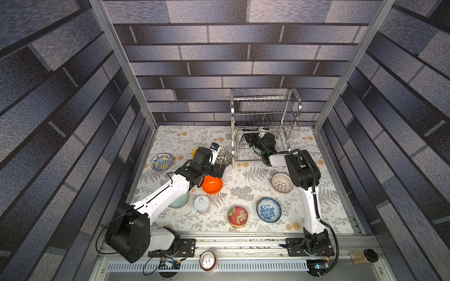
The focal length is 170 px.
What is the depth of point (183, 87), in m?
1.036
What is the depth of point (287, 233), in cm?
81.4
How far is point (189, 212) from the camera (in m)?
0.854
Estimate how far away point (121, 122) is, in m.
0.896
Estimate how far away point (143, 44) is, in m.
0.839
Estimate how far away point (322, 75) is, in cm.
97.5
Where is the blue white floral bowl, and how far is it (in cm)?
(269, 209), 85.3 cm
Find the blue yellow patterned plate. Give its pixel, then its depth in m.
(162, 161), 1.036 m
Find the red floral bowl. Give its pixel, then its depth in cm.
(237, 215), 81.3 cm
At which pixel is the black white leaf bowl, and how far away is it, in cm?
(225, 157), 104.4 cm
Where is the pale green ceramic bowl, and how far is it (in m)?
(180, 201), 0.878 m
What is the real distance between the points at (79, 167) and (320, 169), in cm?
118.0
